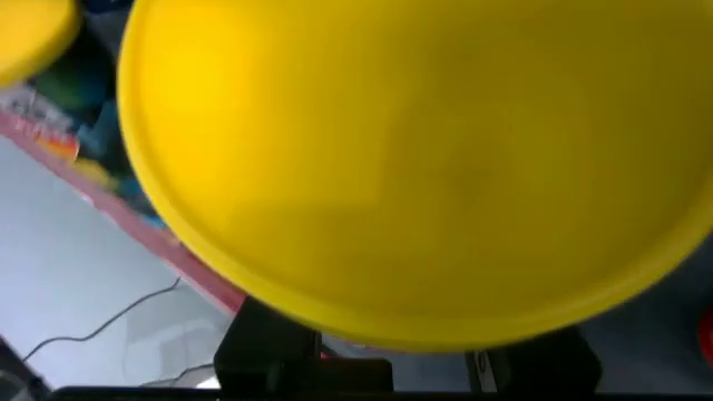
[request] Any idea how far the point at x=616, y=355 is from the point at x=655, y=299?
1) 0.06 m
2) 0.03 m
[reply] 1
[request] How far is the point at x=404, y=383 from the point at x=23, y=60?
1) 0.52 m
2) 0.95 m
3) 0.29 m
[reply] 3
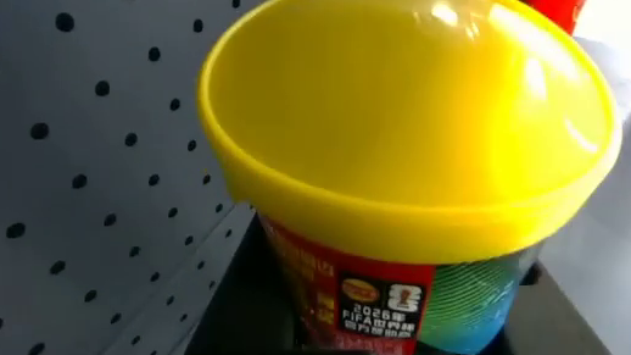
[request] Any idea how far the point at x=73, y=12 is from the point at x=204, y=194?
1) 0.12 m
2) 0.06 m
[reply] 1
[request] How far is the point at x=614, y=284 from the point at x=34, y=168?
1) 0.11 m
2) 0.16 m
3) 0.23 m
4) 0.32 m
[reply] 4
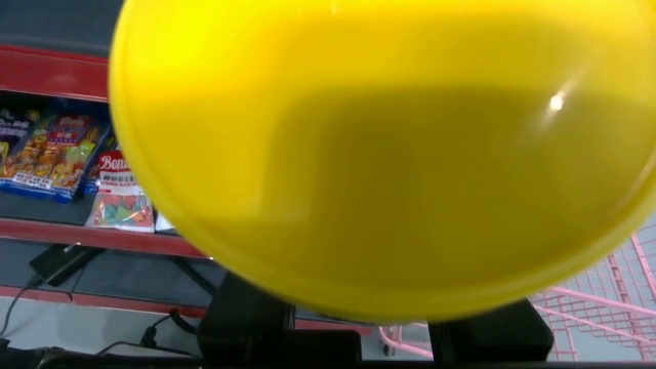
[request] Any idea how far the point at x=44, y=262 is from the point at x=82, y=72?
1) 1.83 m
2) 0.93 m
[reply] 2
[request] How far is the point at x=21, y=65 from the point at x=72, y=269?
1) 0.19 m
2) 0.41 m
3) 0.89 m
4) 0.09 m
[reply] 3
